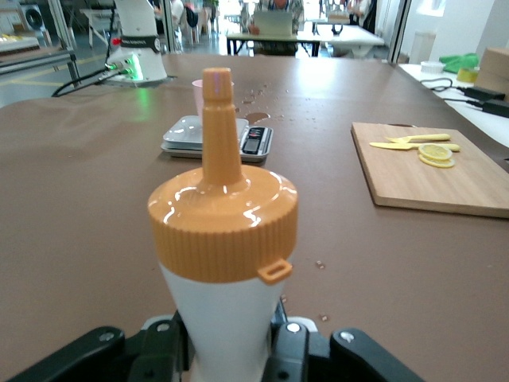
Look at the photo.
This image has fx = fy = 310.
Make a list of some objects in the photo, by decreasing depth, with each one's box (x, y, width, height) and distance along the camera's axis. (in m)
- green cloth: [439, 53, 41, 20]; 1.365 m
- yellow tape roll: [457, 68, 22, 15]; 1.224 m
- black power adapter: [457, 86, 49, 15]; 0.981 m
- yellow fork: [386, 134, 65, 9]; 0.629 m
- yellow knife: [370, 142, 90, 10]; 0.600 m
- lemon slice: [418, 143, 35, 18]; 0.570 m
- pink cup: [192, 80, 12, 40]; 0.568 m
- silver digital kitchen scale: [161, 115, 112, 47]; 0.565 m
- lemon slice: [418, 154, 38, 14]; 0.545 m
- wooden cutting board: [352, 123, 157, 95]; 0.485 m

